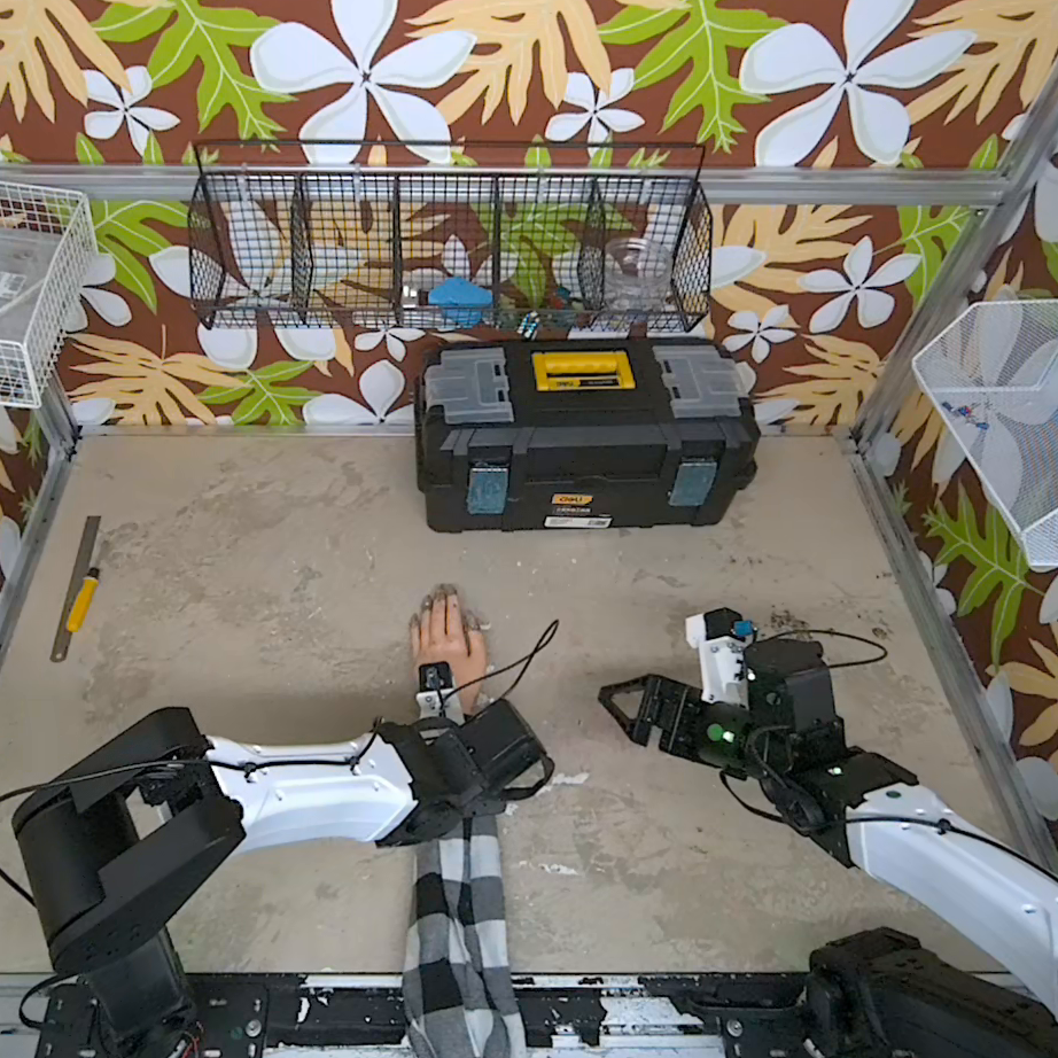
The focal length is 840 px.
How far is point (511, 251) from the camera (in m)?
1.001
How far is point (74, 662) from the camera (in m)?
0.997
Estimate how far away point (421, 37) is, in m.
0.845
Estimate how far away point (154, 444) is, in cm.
124.2
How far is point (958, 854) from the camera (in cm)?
53.7
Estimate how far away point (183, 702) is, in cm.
97.9
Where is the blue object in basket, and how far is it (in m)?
(456, 296), 0.962 m
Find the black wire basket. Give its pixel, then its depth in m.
(527, 236), 0.995 m
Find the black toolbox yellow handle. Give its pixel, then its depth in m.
(597, 432), 0.990 m
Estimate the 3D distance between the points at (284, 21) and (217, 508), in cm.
59.3
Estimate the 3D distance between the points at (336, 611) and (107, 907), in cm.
61.0
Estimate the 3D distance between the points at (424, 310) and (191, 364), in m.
0.411
